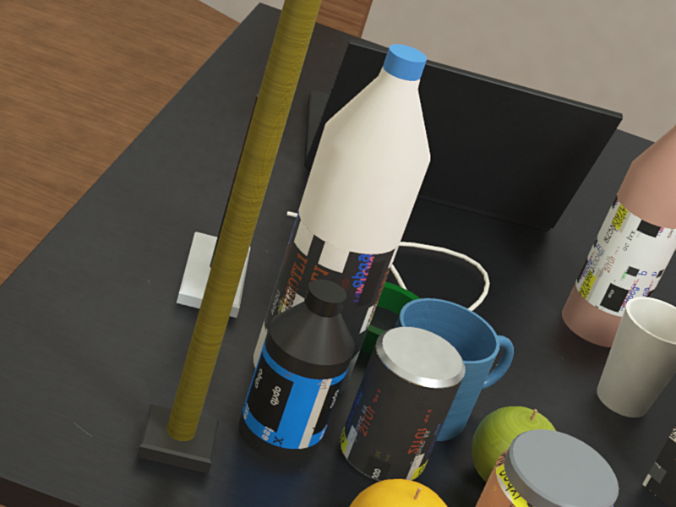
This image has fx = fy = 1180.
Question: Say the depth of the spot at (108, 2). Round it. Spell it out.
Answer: three hundred ninety-five centimetres

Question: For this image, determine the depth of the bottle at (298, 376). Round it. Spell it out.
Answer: ninety centimetres

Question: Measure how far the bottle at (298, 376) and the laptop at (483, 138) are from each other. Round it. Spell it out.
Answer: fifty-one centimetres

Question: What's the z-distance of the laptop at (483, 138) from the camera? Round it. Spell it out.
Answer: one hundred thirty-one centimetres

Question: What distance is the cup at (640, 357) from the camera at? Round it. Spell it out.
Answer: one hundred nine centimetres

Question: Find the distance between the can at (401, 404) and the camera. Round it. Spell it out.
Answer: ninety-one centimetres

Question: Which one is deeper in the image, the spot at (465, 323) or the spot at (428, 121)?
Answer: the spot at (428, 121)

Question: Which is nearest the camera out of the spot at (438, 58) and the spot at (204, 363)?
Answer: the spot at (204, 363)

